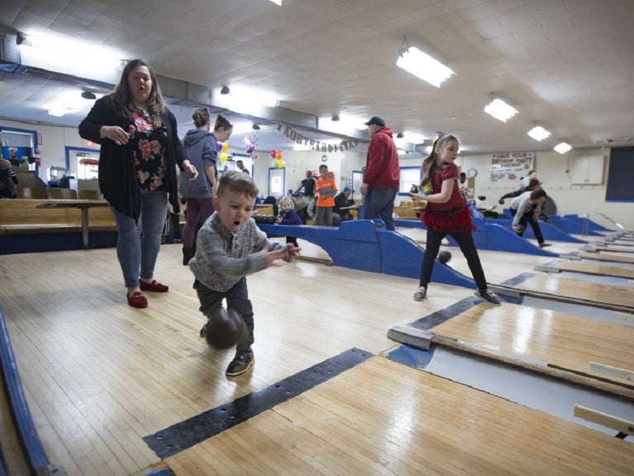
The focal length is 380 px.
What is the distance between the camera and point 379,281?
3.49 m

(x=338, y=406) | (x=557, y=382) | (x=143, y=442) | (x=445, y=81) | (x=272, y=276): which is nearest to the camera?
(x=143, y=442)

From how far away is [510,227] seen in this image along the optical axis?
25.3ft

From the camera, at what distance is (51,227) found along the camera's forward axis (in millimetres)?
5191

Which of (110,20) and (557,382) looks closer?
(557,382)

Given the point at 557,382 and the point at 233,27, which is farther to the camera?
the point at 233,27

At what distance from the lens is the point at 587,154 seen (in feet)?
43.3

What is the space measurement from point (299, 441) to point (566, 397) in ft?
3.56

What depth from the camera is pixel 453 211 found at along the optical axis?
2.81m

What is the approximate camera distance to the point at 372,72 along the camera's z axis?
20.9ft

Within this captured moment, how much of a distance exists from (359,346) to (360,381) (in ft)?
1.25

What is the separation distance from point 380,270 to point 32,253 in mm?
4275

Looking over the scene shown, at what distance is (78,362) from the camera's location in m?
1.67

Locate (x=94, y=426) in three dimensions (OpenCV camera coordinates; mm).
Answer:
(-715, 604, 1220)

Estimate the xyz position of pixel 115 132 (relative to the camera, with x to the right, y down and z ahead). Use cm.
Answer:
(-112, -59, 212)

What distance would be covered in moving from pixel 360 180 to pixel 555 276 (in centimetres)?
1397

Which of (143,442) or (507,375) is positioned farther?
(507,375)

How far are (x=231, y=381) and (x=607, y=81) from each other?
25.4 ft

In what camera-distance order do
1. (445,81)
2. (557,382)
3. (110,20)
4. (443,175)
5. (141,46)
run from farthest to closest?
(445,81), (141,46), (110,20), (443,175), (557,382)

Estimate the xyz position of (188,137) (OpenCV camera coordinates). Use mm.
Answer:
(-1210, -948, 3580)

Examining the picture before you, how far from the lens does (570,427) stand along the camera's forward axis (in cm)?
126

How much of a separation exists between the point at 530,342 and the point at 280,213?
12.8ft

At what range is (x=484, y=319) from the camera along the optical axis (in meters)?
2.40
